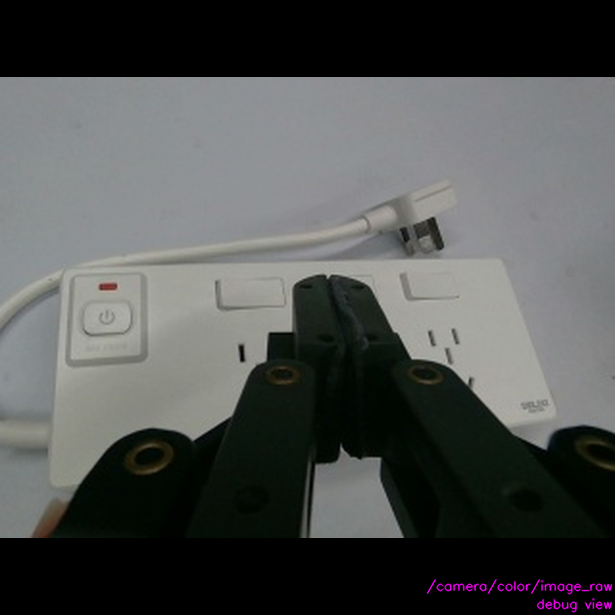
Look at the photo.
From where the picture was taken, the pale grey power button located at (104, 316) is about 16 cm away.
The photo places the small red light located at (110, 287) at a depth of 17 cm.
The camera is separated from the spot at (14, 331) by 18 cm.
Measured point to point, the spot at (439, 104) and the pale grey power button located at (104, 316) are 27 cm apart.
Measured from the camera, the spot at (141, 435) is 6 cm away.
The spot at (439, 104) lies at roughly 30 cm from the camera.
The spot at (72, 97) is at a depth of 23 cm.
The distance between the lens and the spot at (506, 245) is 26 cm.
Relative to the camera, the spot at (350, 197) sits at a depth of 25 cm.
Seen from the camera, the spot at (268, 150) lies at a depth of 25 cm.
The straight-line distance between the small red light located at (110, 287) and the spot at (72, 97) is 14 cm.
